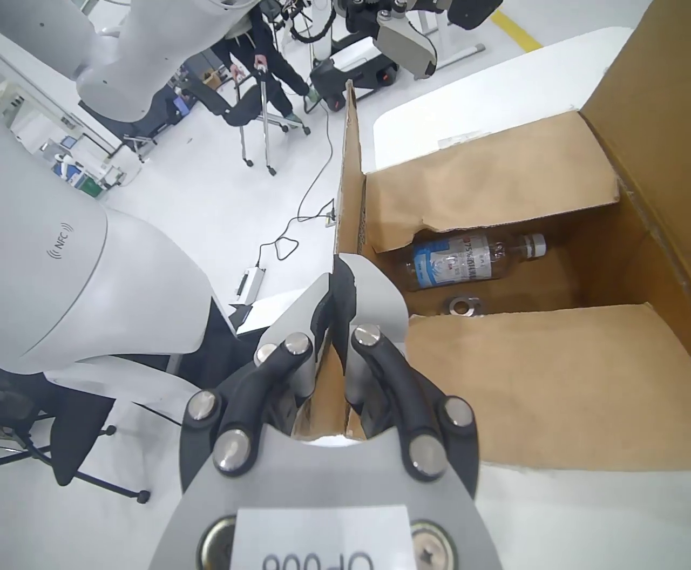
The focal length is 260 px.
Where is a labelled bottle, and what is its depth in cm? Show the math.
Pixel: (471, 256)
Edges: (400, 267), (546, 245)
Size in the image = √((546 − 400)² + (267 − 245)²) = 148 px
Actual size ≈ 17.7 cm
Depth = focal length × actual size ÷ size in the image = 260 × 17.7 ÷ 148 = 31.1 cm
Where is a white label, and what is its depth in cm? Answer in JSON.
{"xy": [363, 537], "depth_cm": 4.6}
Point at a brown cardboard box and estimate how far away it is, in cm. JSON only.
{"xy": [574, 373], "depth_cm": 16.3}
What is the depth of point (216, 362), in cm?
67.2
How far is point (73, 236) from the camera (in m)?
0.250
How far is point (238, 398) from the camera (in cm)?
6.7
